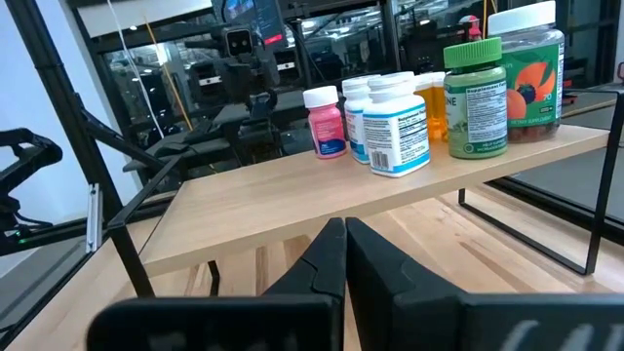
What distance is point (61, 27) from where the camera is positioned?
8.557 ft

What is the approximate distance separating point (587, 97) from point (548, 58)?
4508mm

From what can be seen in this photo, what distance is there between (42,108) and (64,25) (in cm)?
79.1

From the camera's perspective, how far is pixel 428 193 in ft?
0.83

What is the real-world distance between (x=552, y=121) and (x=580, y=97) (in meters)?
4.53

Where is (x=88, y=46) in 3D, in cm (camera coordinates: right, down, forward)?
(-215.9, -120.9, 294.2)

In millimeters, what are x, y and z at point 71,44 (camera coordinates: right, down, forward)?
(-2089, -1108, 2655)

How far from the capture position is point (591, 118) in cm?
288.1

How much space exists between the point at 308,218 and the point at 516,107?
211mm

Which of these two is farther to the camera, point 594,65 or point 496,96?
point 594,65

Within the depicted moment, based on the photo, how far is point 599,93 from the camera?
363.8 cm

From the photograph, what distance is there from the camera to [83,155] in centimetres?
63.7

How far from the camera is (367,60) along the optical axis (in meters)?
3.55

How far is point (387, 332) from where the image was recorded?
6.2cm

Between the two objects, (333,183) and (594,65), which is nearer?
(333,183)

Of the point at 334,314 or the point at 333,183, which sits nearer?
the point at 334,314

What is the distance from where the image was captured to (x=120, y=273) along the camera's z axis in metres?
0.51
